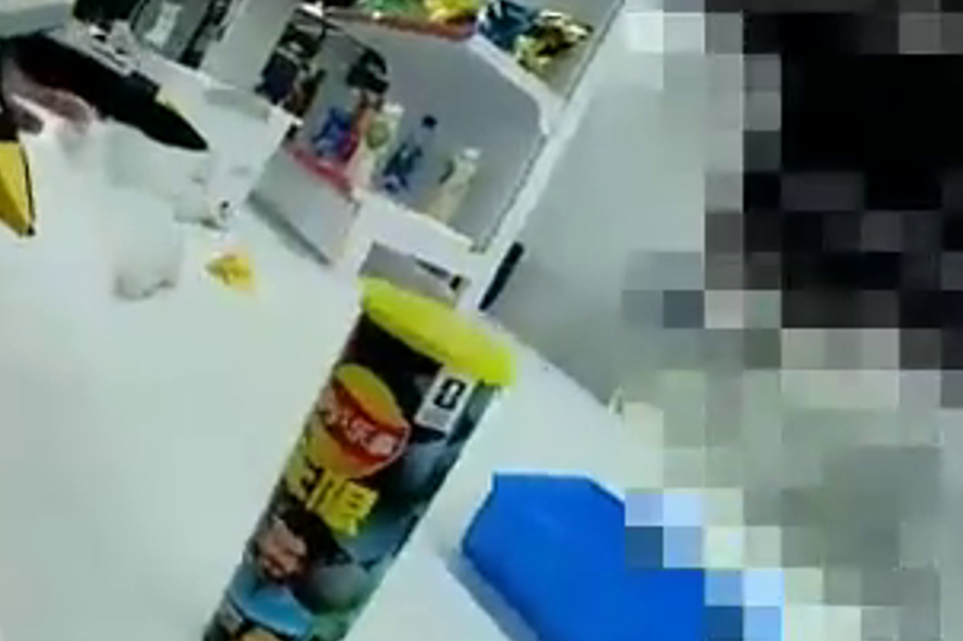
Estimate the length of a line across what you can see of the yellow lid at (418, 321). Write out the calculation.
Actual size ≈ 6.5 cm
Opposite edges: (365, 295), (511, 368)
Size in pixels = √((511 - 365)² + (368 - 295)²) = 163 px
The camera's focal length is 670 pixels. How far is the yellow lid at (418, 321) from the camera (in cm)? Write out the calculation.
Distance from the camera = focal length · actual size / size in pixels = 670 · 6.5 / 163 = 26.7 cm
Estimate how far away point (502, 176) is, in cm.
144.8
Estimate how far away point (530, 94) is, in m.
1.312
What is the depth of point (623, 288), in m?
3.094
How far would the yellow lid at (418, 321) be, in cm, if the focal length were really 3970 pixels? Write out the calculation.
Distance from the camera = focal length · actual size / size in pixels = 3970 · 6.5 / 163 = 158.3 cm
